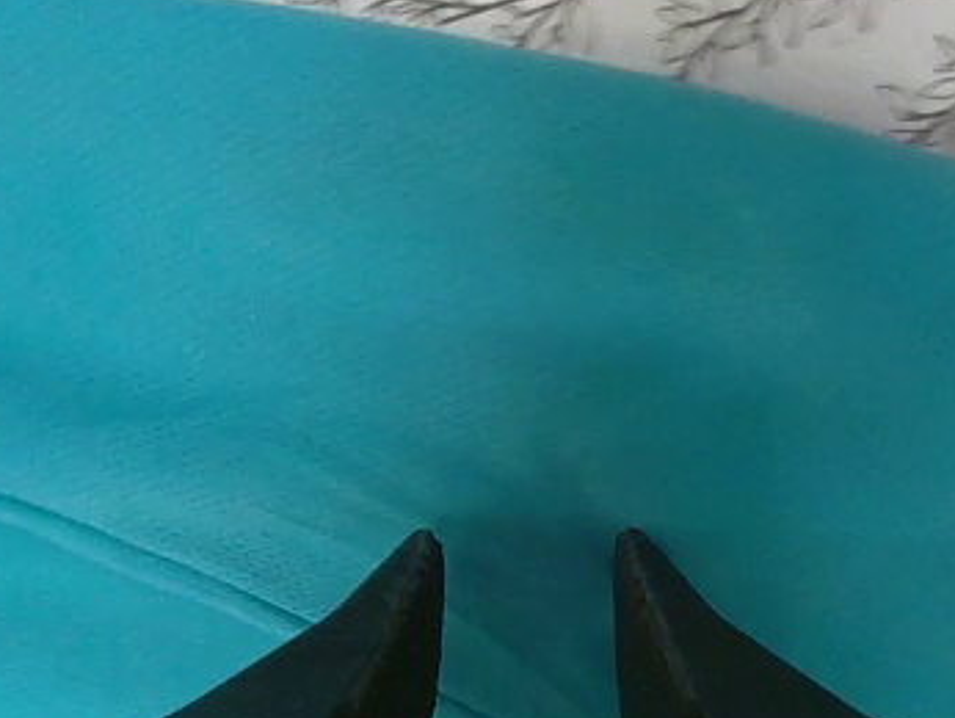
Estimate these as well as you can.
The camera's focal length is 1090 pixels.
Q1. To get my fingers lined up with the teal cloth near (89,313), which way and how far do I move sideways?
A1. 6.5 centimeters left

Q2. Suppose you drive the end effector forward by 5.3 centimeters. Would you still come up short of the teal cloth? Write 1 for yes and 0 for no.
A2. 0

